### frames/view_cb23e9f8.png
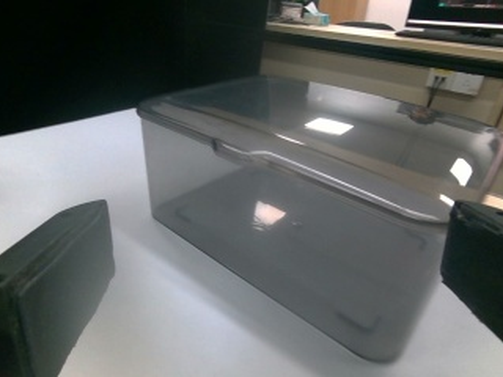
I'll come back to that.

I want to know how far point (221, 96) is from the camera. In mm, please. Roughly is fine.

280

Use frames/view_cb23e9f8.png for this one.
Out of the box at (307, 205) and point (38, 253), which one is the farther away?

box at (307, 205)

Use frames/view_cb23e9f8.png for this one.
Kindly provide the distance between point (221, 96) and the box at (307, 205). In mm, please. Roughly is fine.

142

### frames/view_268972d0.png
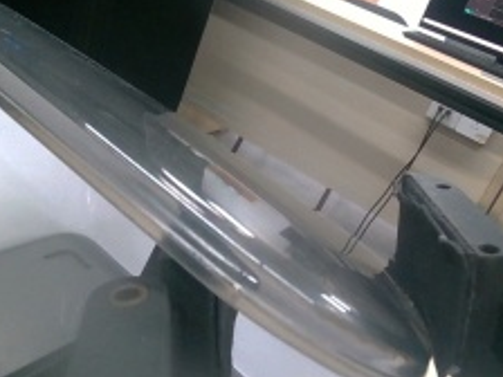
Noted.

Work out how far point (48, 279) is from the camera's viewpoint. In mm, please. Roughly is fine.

294

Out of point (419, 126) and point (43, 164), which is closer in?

point (43, 164)

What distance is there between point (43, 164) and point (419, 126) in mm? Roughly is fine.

1183

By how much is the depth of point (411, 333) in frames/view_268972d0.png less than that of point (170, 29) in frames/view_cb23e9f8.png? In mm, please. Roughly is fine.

1358

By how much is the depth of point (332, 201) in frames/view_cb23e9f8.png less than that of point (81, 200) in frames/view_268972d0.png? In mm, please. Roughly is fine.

165

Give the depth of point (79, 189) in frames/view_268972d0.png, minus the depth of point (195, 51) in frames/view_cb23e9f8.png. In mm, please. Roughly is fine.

-1168

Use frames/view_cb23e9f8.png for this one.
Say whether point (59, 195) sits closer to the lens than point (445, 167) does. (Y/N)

N

